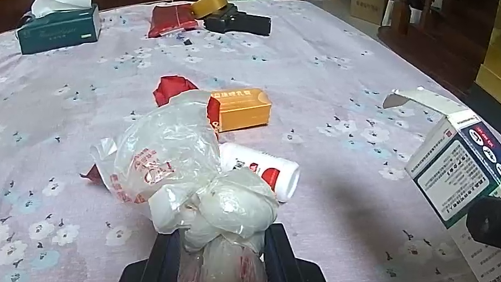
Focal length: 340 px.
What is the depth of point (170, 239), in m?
0.103
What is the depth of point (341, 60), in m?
0.465
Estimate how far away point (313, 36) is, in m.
0.546
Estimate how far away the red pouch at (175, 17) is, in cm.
60.9
